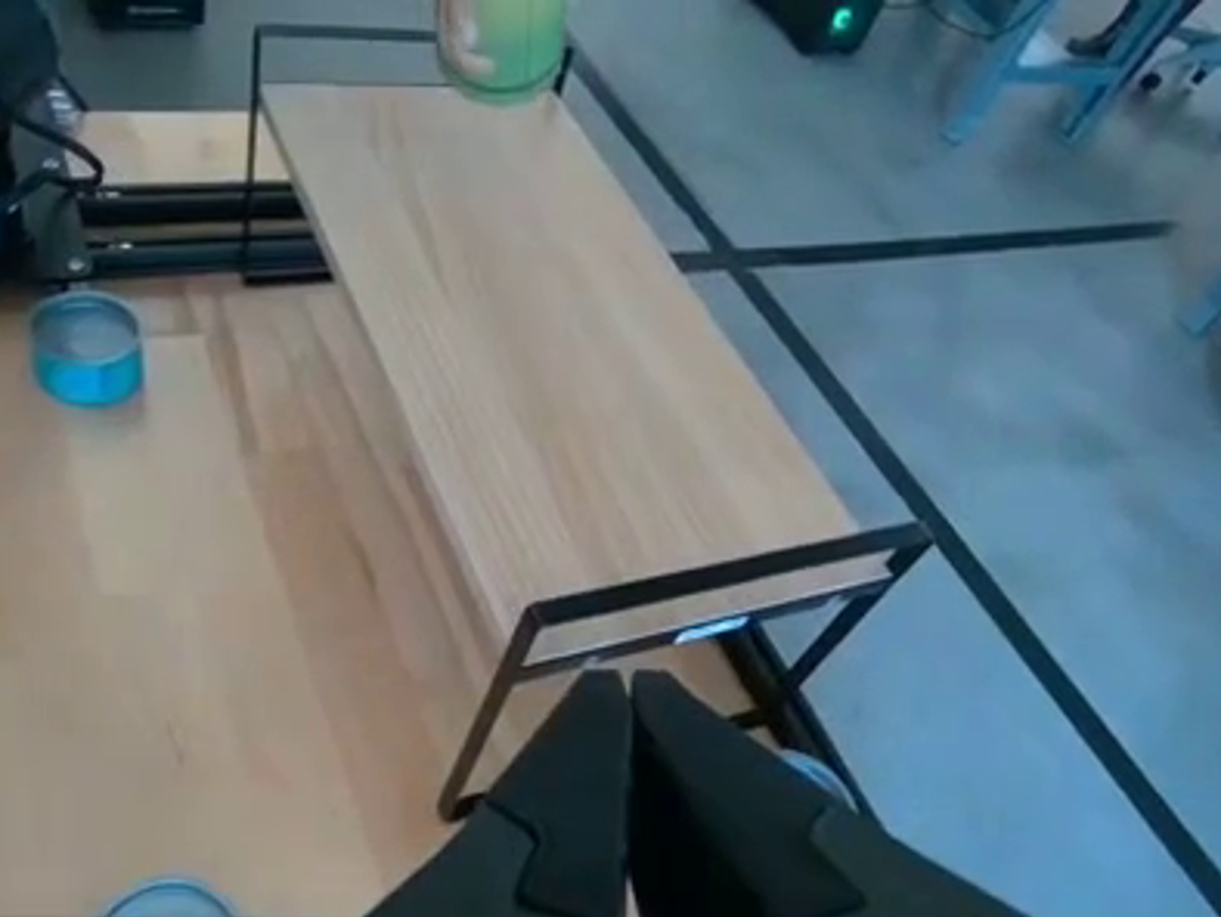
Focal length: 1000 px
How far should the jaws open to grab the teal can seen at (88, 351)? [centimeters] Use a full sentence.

From the image, the width of the teal can seen at (88, 351) is estimated at 6.0cm.

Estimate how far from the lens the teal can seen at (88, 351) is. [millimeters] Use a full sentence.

The teal can seen at (88, 351) has a depth from the camera of 579mm.

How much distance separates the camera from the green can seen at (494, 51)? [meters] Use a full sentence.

The camera sees the green can seen at (494, 51) at a depth of 0.545m.

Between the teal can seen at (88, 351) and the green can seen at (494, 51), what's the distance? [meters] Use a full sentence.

The teal can seen at (88, 351) and the green can seen at (494, 51) sit about 0.288m from each other.

